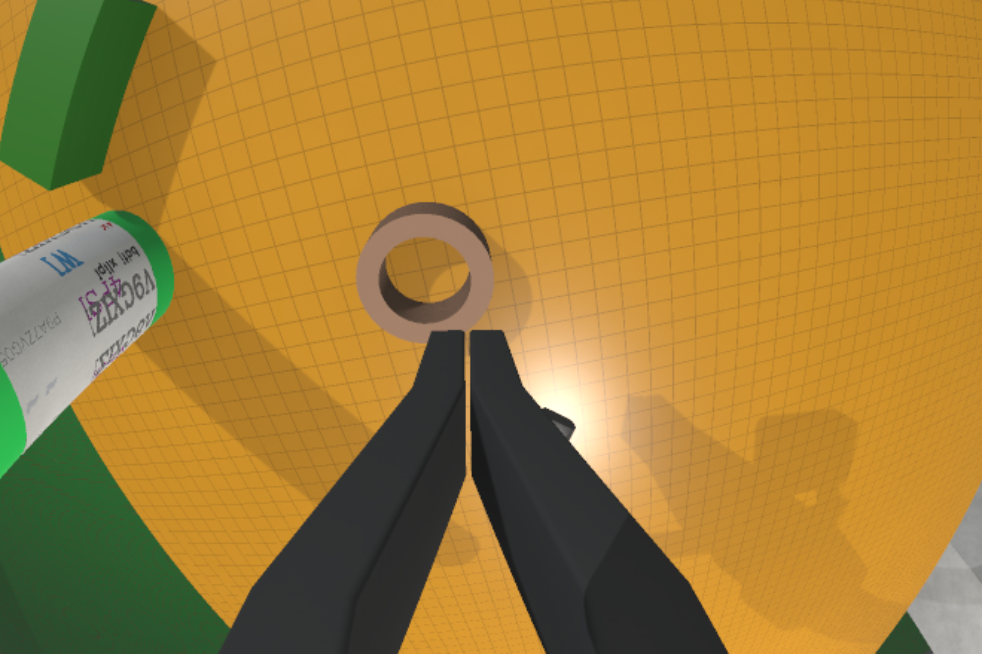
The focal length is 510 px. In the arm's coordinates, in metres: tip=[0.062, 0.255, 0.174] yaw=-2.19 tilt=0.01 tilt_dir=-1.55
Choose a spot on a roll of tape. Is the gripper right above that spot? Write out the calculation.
Roll of tape: pixel (406, 309)
Going straight down, the gripper lands at: (463, 250)
Error right in the picture ≈ -0.021 m
Error up in the picture ≈ -0.020 m
Picture right, in the arm's axes = (cos(yaw), sin(yaw)) = (cos(-2.19), sin(-2.19)) = (-0.580, -0.814)
Picture up, in the arm's axes = (-sin(yaw), cos(yaw)) = (0.814, -0.580)
Move = error right × picture right + error up × picture up = -0.021 × (-0.580, -0.814) + (-0.020) × (0.814, -0.580) = (-0.004, 0.029) m
New position = tip + move = (0.062, 0.255) + (-0.004, 0.029) = (0.058, 0.284) m
Length of the move = √((-0.004)² + 0.029²) = 0.029 m
Lined up (within 0.02 m)? 0.029 ≥ 0.02, so no
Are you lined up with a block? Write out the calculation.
Block: pixel (72, 81)
Going straight down, the gripper lands at: (463, 250)
Error right in the picture ≈ -0.134 m
Error up in the picture ≈ 0.076 m
Picture right, in the arm's axes = (cos(yaw), sin(yaw)) = (cos(-2.19), sin(-2.19)) = (-0.580, -0.814)
Picture up, in the arm's axes = (-sin(yaw), cos(yaw)) = (0.814, -0.580)
Move = error right × picture right + error up × picture up = -0.134 × (-0.580, -0.814) + 0.076 × (0.814, -0.580) = (0.140, 0.065) m
New position = tip + move = (0.062, 0.255) + (0.140, 0.065) = (0.202, 0.320) m
Length of the move = √(0.140² + 0.065²) = 0.154 m
Lined up (within 0.02 m)? 0.154 ≥ 0.02, so no
